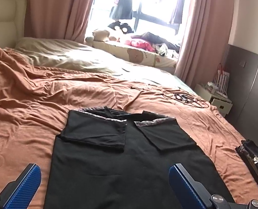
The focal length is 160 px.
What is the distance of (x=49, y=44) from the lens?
1235 mm

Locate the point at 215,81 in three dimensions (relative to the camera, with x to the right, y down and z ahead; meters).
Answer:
(1.173, -0.331, 1.899)

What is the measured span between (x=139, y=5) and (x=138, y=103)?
6.966ft

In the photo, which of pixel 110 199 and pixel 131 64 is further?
pixel 131 64

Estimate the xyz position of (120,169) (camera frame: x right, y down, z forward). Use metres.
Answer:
(-0.020, 0.183, 0.420)

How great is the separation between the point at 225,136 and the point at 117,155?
688 millimetres

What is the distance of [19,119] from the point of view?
1.607 feet

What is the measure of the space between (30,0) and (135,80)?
1.445m

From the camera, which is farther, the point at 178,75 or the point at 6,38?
the point at 178,75

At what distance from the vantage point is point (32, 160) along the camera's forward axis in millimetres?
355

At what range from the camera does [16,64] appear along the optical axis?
685mm

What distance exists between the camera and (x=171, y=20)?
6.727 feet

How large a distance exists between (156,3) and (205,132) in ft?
6.820

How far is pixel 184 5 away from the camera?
1865 mm

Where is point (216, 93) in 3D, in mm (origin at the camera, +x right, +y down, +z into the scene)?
(1072, -148, 1729)

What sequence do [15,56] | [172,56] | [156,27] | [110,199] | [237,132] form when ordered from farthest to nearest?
[156,27]
[172,56]
[237,132]
[15,56]
[110,199]

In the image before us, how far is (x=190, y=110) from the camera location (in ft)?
3.044

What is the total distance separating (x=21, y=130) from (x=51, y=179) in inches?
9.75

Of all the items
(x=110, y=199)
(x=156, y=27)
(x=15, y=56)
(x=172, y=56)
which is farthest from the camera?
(x=156, y=27)

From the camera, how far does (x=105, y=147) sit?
1.620 ft

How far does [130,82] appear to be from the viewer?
110.6 centimetres

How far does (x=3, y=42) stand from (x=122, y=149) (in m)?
1.351

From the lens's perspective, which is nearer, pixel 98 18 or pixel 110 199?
pixel 110 199
